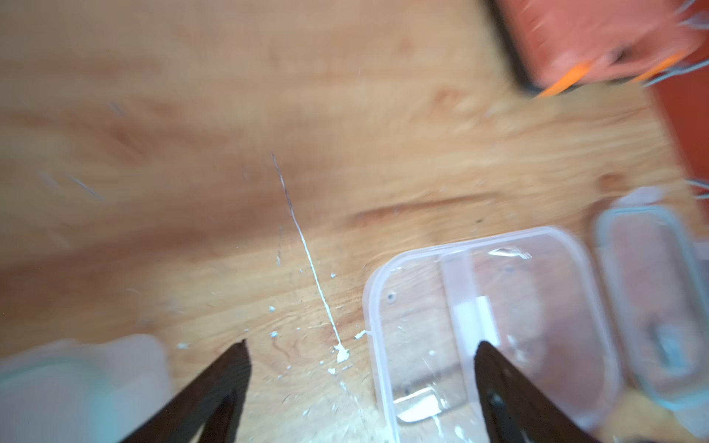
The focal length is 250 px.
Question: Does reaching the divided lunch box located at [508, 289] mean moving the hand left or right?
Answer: Right

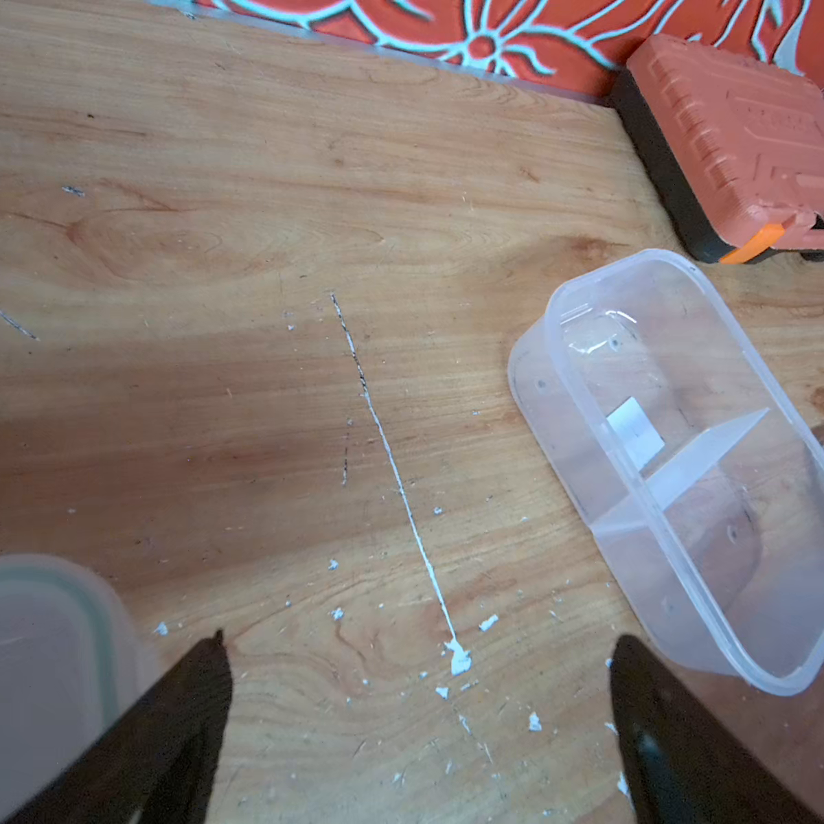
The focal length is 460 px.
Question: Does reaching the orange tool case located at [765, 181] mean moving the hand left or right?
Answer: Right

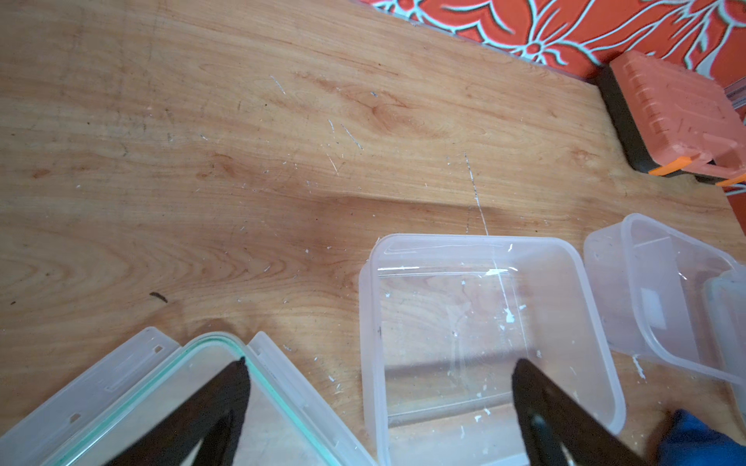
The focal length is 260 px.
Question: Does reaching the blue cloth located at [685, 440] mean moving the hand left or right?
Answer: Right

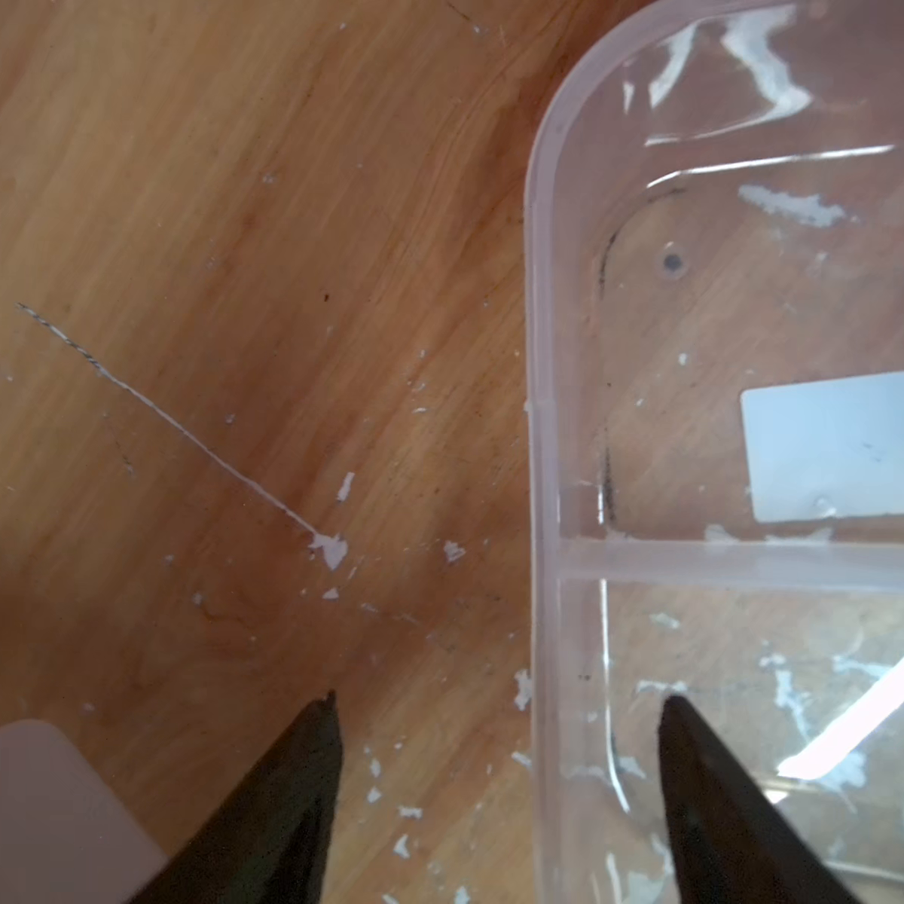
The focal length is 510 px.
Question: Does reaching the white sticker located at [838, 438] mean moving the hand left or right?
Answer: Right

